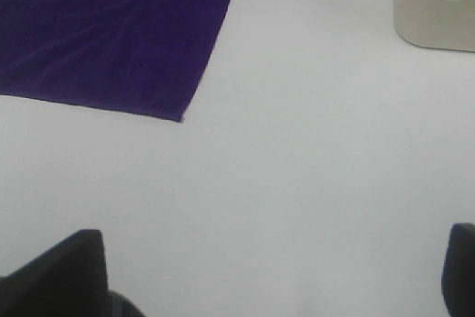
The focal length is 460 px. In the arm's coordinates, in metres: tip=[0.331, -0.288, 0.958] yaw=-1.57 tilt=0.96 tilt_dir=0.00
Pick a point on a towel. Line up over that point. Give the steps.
Towel: pixel (107, 20)
Going straight down, the gripper lands: below the image
Offset right in the image ≈ -0.163 m
Offset up in the image ≈ 0.334 m
Image right, in the arm's axes = (cos(yaw), sin(yaw)) = (cos(-1.57), sin(-1.57)) = (0.001, -1.000)
Image up, in the arm's axes = (-sin(yaw), cos(yaw)) = (1.000, 0.001)
Move = offset right * image right + offset up * image up = -0.163 * (0.001, -1.000) + 0.334 * (1.000, 0.001) = (0.334, 0.163) m
Goal = tip + move = (0.331, -0.288) + (0.334, 0.163) = (0.665, -0.125) m
Length of the move = sqrt(0.334^2 + 0.163^2) = 0.372 m
Lined up before moving (within 0.02 m)? 0.372 >= 0.02, so no
